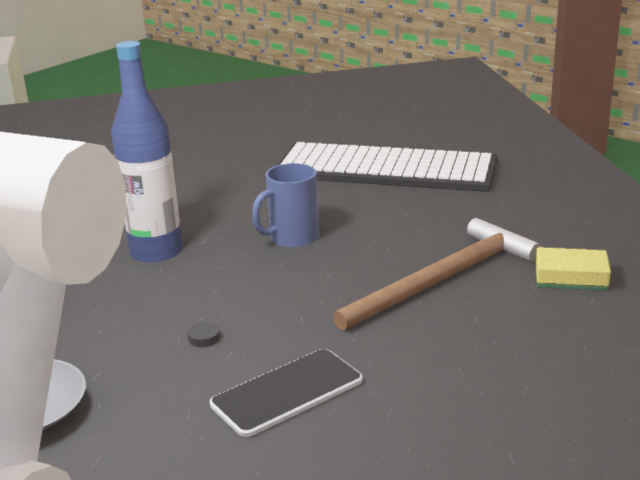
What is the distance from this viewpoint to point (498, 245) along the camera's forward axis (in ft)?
4.217

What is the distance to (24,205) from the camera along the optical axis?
2.062ft

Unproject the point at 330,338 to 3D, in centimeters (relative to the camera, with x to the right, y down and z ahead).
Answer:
(1.3, 11.8, 112.9)

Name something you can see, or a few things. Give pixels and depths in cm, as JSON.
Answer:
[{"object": "cap", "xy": [203, 334], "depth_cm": 112.7}, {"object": "mug", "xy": [290, 205], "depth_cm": 131.3}]

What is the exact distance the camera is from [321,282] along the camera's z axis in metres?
1.250

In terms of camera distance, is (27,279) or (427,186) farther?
(427,186)

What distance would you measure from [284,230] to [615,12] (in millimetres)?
2311

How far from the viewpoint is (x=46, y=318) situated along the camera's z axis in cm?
67.2

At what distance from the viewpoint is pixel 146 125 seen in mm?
1237

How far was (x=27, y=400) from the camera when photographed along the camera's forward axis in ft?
2.186

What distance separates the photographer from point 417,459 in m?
0.930

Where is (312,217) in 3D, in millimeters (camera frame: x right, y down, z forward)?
(-11, -32, 1336)

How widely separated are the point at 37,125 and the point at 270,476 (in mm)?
1153

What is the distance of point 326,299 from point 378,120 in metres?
0.664

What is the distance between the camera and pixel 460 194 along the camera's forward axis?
147.9 centimetres

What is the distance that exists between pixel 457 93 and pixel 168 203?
0.825m

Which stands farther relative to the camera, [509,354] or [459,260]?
[459,260]

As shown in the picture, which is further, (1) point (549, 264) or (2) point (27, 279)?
(1) point (549, 264)
